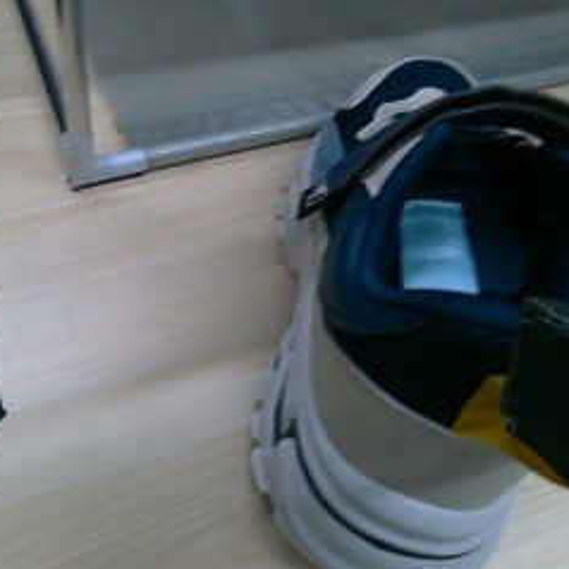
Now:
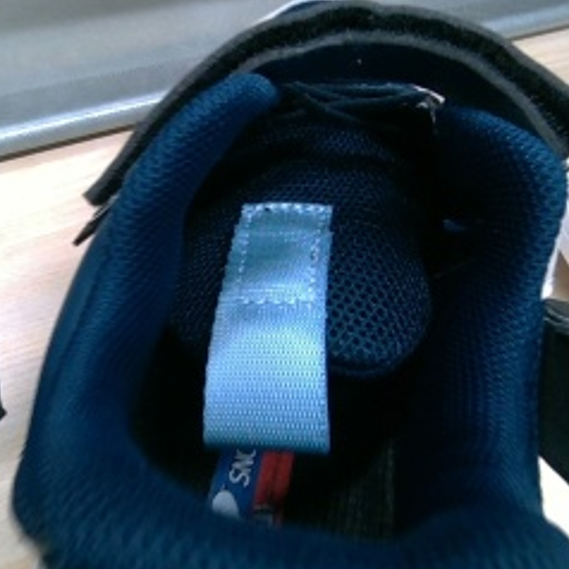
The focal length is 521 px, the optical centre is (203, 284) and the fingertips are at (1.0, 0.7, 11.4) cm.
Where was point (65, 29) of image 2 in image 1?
[212, 67]
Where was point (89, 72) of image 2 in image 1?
[235, 102]
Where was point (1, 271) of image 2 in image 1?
[190, 244]
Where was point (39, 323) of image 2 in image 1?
[223, 282]
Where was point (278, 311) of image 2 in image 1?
[441, 262]
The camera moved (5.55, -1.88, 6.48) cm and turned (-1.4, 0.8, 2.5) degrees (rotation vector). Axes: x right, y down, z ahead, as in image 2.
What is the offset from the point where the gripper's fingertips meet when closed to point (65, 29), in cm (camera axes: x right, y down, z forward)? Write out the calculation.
Same point in image 1: (212, 67)
Lens distortion: small
Without the rotation = (212, 67) rotated by (1.4, -0.8, -2.5) degrees = (195, 52)
Disparity in x = 195 − 65 = 130 px
Pixels from centre = 195 − 203 = -8 px
Depth = (focal length × move right − pixels from centre × move ahead) ÷ disparity = (521 × 5.55 − (-8) × 6.48) ÷ 130 = (2891.55 − (-51.84)) ÷ 130 = 2943.39 ÷ 130 = 22.6 cm
Right of the camera = (x − centre x) × depth ÷ focal length = (65 − 203) × 22.6 ÷ 521 = -6.0 cm
Down from the camera = (y − centre y) × depth ÷ focal length = (29 − 284) × 22.6 ÷ 521 = -11.1 cm
From the fingertips = (right, down, depth) − fingertips = (-6.0, -11.1, 22.6) − (1.0, 0.7, 11.4) = (-7.0, -11.8, 11.2) cm
Between the fingers? no
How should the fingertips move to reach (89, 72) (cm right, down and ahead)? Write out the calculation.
Same point in image 1: (235, 102)
Lens distortion: small
Without the rotation = (235, 102) rotated by (1.4, -0.8, -2.5) degrees = (220, 87)
Disparity in x = 220 − 89 = 131 px
Pixels from centre = 220 − 203 = 17 px
Depth = (focal length × move right − pixels from centre × move ahead) ÷ disparity = (521 × 5.55 − 17 × 6.48) ÷ 131 = (2891.55 − 110.16) ÷ 131 = 2781.39 ÷ 131 = 21.2 cm
Right of the camera = (x − centre x) × depth ÷ focal length = (89 − 203) × 21.2 ÷ 521 = -4.6 cm
Down from the camera = (y − centre y) × depth ÷ focal length = (72 − 284) × 21.2 ÷ 521 = -8.6 cm
From the fingertips = (right, down, depth) − fingertips = (-4.6, -8.6, 21.2) − (1.0, 0.7, 11.4) = (-5.6, -9.3, 9.8) cm
Between the fingers? no
